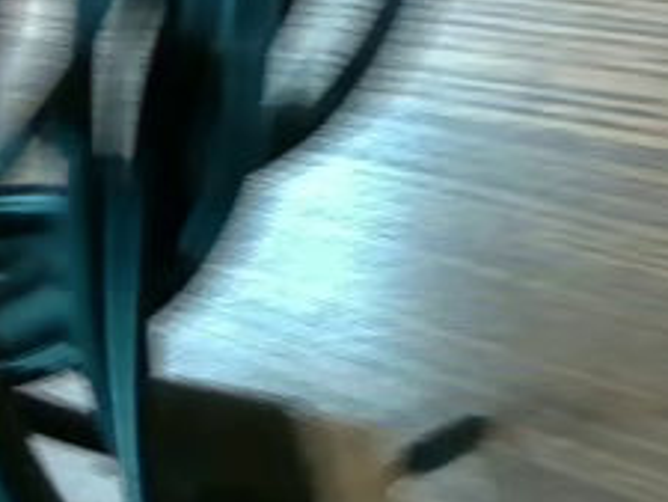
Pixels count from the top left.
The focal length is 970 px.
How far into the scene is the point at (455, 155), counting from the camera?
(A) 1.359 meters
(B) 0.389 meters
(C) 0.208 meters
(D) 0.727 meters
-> C
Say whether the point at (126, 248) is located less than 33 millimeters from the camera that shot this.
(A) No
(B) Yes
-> A
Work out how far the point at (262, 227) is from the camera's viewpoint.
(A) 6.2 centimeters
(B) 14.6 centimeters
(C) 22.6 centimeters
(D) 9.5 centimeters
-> C
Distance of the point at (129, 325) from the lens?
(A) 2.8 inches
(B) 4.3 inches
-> A
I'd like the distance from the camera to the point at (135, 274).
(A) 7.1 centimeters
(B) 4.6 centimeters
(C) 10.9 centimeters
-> A
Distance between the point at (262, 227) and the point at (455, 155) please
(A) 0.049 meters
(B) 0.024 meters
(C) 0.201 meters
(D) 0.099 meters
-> A
